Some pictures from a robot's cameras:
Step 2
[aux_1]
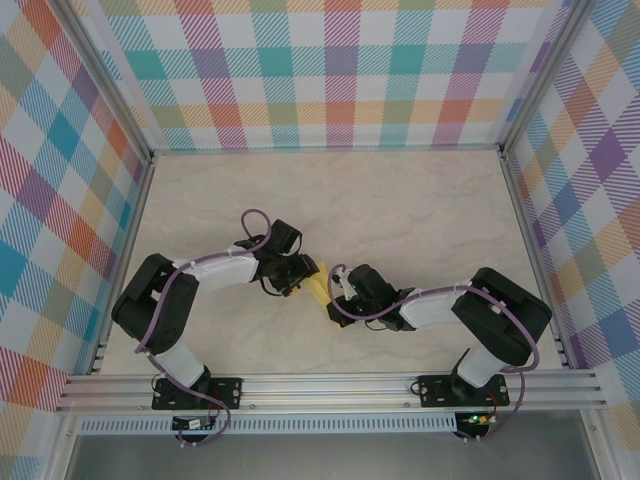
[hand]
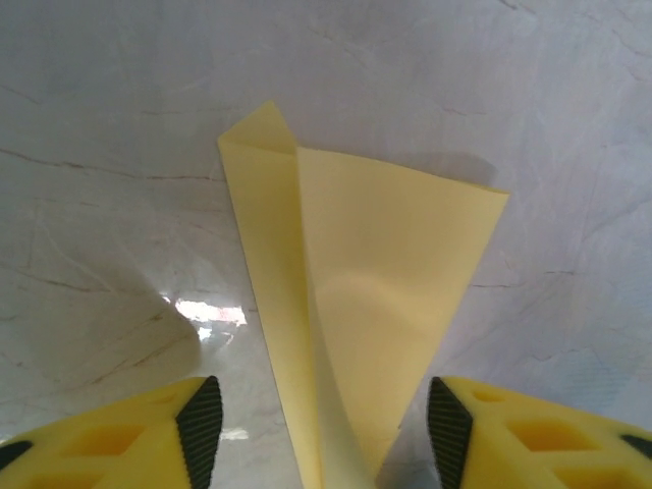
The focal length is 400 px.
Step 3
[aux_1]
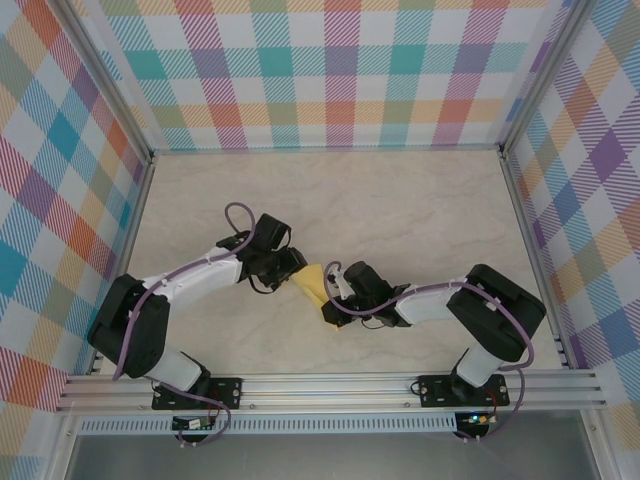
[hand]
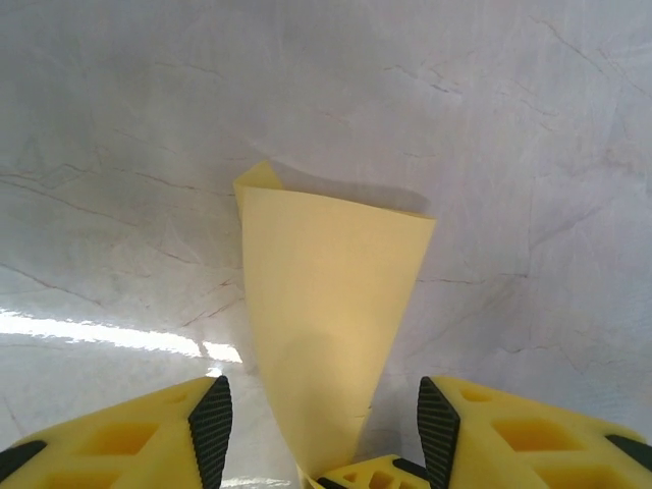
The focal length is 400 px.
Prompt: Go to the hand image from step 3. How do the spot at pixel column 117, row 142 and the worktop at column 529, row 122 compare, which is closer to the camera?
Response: the spot at pixel column 117, row 142

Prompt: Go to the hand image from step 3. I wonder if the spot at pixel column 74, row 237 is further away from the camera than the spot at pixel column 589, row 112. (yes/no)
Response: no

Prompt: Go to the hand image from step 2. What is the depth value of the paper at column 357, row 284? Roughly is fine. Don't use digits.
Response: eleven centimetres

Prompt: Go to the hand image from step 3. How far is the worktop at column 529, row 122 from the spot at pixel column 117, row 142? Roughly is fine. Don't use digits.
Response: seventeen centimetres

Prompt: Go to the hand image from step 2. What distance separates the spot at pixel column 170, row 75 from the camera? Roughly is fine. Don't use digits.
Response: seven centimetres

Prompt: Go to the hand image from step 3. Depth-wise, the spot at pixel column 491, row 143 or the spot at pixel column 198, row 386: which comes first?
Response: the spot at pixel column 198, row 386

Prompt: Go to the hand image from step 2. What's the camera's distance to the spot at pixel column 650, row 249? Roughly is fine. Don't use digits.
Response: twenty-one centimetres

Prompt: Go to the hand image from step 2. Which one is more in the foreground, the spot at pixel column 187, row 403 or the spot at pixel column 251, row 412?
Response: the spot at pixel column 187, row 403

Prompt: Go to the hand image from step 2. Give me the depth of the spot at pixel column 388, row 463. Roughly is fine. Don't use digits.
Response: seventeen centimetres

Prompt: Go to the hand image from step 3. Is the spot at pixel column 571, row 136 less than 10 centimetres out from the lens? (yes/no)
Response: no

